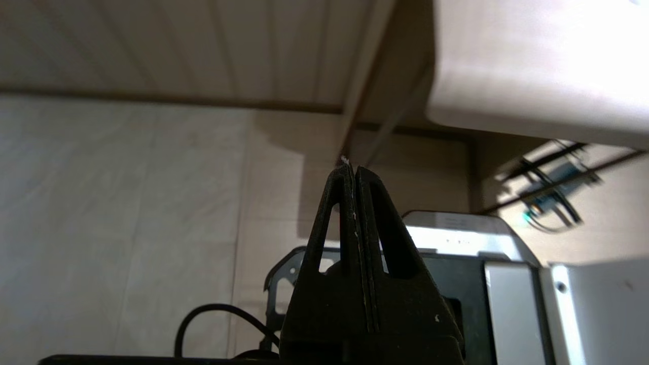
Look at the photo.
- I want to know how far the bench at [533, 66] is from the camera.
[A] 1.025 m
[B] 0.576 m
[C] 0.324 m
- C
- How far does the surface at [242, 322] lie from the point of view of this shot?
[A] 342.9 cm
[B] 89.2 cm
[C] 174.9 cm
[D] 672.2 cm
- B
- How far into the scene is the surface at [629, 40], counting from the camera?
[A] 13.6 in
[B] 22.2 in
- A
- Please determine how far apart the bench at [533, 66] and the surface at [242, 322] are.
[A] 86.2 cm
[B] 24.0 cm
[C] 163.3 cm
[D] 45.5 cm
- A
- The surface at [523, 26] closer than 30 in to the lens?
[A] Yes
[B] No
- A
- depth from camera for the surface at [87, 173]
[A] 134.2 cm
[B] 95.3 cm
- B
